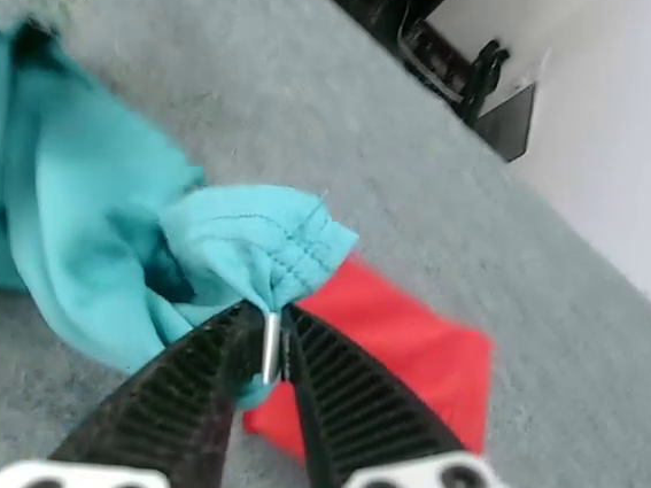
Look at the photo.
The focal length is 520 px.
How much greater is the camera distance to the spot at x=374, y=133 than to the spot at x=237, y=184 (centimeters)? Digits only.
Answer:
8.4
State how much farther from the camera the spot at x=398, y=242 is than the spot at x=128, y=82. [centimeters] Digits only.
Answer:
6.9
Please give distance of the spot at x=237, y=184 from the spot at x=374, y=133. [centimeters] Digits only.
Answer:
14.4
What is the depth value of the spot at x=456, y=240 (centimeters)? Digits only.
Answer:
45.1
the depth at the spot at x=501, y=441 (centimeters)? Digits only.
Answer:
40.4
